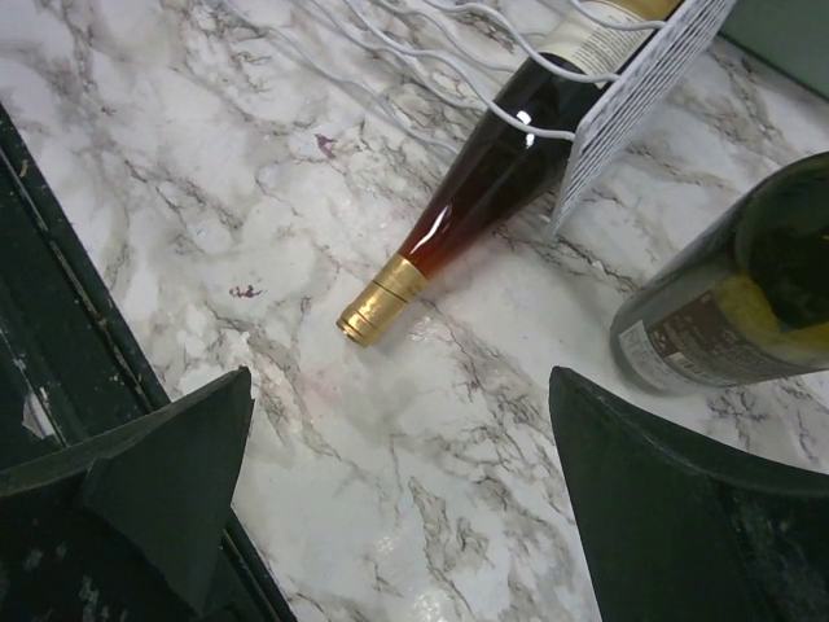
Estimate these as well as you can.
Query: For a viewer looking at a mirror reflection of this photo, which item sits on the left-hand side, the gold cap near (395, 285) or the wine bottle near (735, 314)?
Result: the wine bottle
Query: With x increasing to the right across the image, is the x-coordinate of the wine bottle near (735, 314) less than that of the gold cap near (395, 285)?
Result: no
